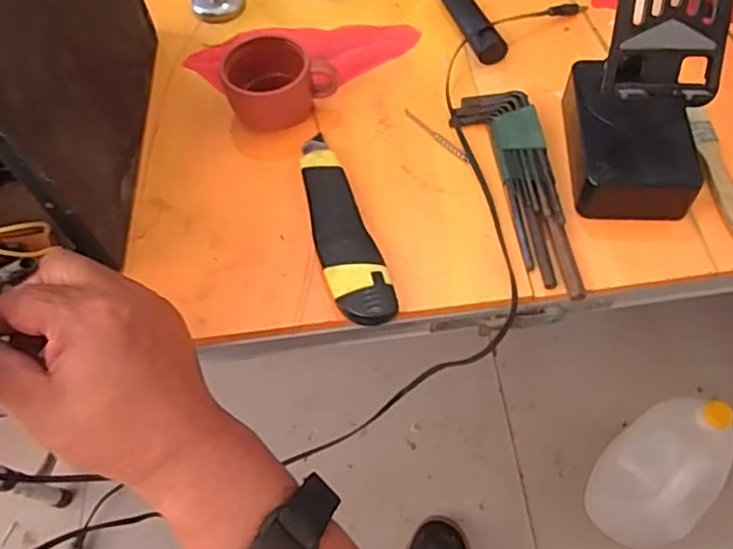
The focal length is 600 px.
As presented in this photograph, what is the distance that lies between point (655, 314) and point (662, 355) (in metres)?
0.066

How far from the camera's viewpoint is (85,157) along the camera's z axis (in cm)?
36.7

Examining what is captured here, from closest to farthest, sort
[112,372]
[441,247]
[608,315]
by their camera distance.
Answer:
[112,372] < [441,247] < [608,315]

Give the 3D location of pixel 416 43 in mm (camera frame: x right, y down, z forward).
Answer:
(45, -201, 505)

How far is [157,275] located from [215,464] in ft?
0.524

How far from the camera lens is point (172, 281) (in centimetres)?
40.3

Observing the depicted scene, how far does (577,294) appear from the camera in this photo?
37.4cm

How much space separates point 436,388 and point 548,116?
513 millimetres

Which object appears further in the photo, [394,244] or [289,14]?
[289,14]

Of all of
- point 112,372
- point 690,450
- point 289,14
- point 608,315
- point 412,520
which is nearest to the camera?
point 112,372

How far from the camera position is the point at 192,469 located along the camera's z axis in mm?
284

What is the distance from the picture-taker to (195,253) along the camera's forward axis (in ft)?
1.366

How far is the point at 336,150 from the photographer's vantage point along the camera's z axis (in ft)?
1.470

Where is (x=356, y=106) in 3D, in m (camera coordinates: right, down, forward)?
(-0.007, -0.136, 0.476)

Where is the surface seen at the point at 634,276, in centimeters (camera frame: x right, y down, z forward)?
(17.9, 0.0, 38.6)

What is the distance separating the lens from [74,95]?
0.359 m

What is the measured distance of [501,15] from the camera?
50.7 centimetres

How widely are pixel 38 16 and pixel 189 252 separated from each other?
0.163 metres

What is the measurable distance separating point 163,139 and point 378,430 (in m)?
0.548

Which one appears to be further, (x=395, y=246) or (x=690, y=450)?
(x=690, y=450)

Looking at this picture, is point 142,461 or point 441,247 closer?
point 142,461

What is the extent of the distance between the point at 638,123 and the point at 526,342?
555mm

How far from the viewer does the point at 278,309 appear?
0.395m
